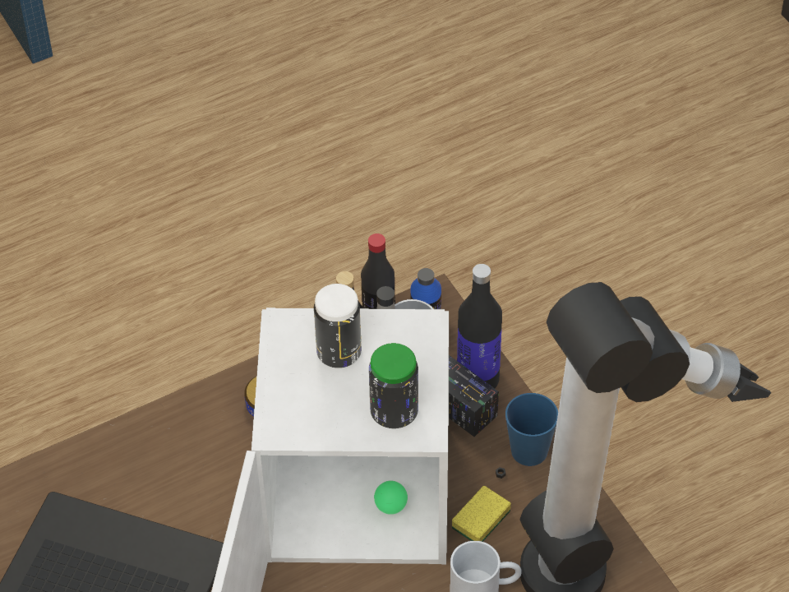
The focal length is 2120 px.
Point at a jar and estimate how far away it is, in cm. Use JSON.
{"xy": [337, 326], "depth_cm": 329.5}
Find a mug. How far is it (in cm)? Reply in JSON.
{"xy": [478, 568], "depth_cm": 352.5}
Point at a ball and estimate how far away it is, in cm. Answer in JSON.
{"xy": [390, 497], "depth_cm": 354.7}
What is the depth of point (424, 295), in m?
3.78
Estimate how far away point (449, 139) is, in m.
5.11
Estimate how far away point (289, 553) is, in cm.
354.1
